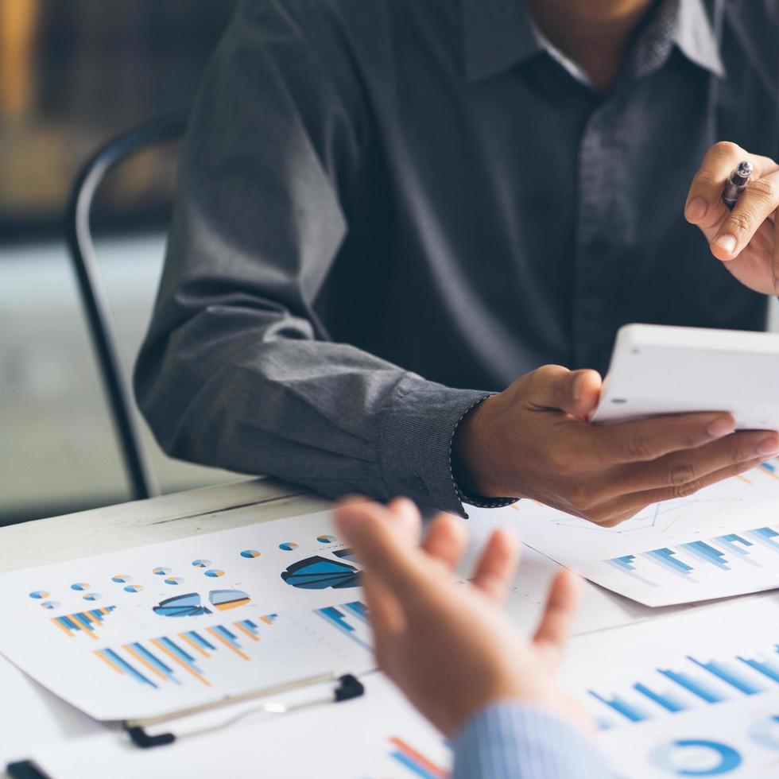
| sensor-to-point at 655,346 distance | 95.0 centimeters. |
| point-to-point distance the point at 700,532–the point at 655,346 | 20.1 centimeters. |
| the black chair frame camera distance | 138.6 centimeters. |
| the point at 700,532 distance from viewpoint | 111.6 centimeters. |
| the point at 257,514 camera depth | 113.3 centimeters. |
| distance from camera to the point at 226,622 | 100.4 centimeters. |
